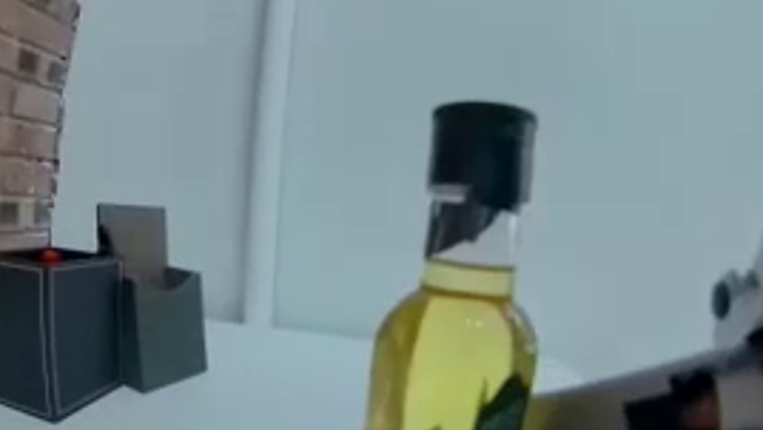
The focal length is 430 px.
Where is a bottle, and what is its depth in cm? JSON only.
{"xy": [442, 428], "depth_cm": 11.0}
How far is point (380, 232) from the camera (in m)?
0.597
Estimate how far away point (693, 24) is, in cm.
51.1
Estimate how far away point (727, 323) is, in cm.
14.8
